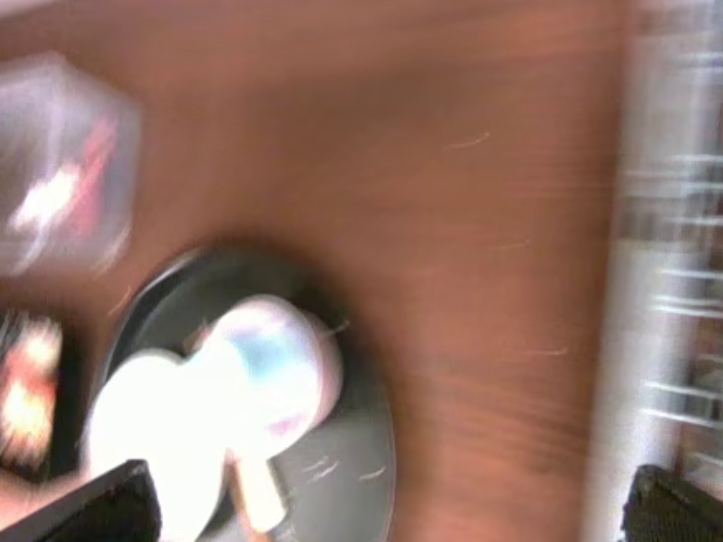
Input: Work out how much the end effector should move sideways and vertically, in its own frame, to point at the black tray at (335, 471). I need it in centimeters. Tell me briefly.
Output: Move 4.7 cm to the left and 24.0 cm down.
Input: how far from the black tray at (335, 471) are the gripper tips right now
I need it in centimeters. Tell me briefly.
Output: My estimate: 35.9 cm.
